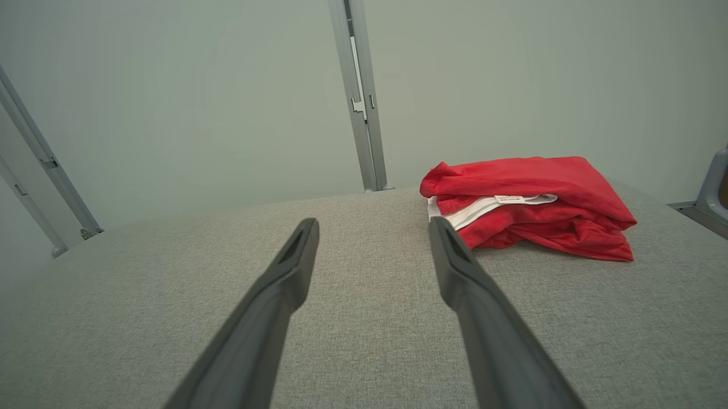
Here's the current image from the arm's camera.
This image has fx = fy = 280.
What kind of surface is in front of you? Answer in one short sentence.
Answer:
It is a flat, grey, textured surface that looks fabric-covered.
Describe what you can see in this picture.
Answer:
A folded red cloth item with a white band lies on a grey textured surface in front of a pale wall panel, with two dark gripper fingers in the foreground.
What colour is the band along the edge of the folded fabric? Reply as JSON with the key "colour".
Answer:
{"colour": "white"}
Let me know the depth of the spot at <637, 180>.
Answer:
67.9 centimetres
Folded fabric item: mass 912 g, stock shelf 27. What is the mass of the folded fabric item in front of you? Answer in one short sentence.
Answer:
The folded fabric item has a mass of 912 g.
